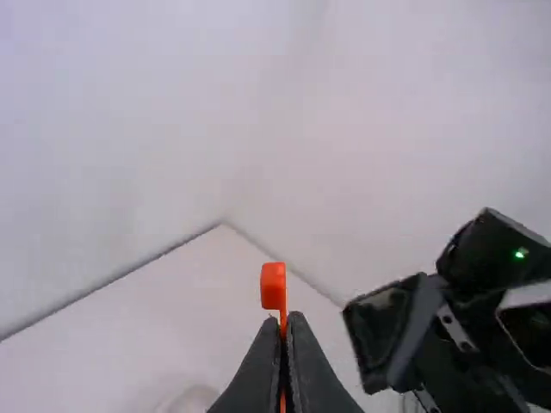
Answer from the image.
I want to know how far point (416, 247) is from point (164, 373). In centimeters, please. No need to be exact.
68 centimeters

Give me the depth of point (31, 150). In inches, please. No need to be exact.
15 inches

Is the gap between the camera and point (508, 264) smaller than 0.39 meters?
Yes

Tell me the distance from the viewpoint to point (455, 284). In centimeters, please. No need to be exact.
27 centimeters

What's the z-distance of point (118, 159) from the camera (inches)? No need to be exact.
21 inches

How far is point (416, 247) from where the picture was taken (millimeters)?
912 millimeters

